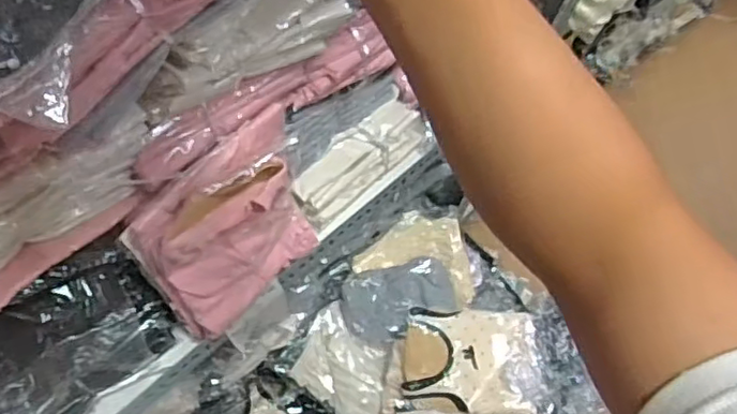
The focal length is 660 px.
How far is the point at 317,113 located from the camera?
897 millimetres

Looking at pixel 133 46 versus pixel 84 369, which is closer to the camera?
pixel 133 46

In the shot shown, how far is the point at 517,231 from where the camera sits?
0.355 metres

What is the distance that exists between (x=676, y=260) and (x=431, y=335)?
993 millimetres

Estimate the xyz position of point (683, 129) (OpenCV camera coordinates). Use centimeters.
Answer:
(85.7, -20.8, 192.7)

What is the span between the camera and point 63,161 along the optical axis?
56.5 cm

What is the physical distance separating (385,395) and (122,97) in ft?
3.083

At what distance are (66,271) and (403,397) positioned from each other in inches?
31.51

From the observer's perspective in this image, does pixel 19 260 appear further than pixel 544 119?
Yes

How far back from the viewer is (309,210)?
3.064 feet

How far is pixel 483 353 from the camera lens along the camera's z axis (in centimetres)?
129.2

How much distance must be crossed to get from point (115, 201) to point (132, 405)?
0.280m

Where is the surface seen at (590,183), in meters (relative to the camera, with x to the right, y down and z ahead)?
(0.103, -0.010, 0.324)

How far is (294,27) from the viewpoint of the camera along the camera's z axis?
0.679 meters

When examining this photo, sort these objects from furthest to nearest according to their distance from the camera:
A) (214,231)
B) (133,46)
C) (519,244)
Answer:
(214,231)
(133,46)
(519,244)

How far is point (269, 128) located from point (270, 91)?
4.1 cm

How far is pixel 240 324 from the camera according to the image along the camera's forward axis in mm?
878

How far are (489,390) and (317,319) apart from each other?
1.186 ft

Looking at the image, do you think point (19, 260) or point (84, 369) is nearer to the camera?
point (19, 260)

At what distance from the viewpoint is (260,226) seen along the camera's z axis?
0.812m

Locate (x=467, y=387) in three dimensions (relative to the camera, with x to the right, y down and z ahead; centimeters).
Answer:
(18.8, 34.8, 127.3)

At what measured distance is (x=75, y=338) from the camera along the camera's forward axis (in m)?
0.673

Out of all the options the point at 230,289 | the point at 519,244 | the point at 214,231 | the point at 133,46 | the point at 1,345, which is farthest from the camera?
the point at 230,289
